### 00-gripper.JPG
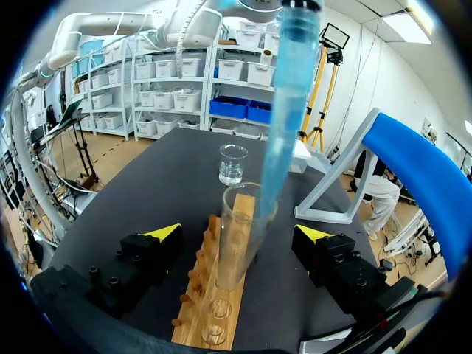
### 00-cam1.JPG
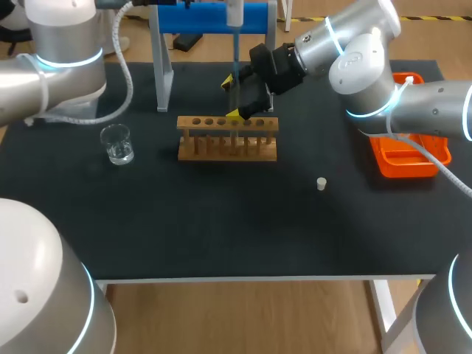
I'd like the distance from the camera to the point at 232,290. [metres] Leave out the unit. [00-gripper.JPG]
0.12
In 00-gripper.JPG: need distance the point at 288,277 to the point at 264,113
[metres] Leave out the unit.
1.60
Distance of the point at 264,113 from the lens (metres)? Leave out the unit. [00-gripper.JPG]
1.57
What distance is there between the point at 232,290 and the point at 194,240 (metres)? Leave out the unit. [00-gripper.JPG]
0.14
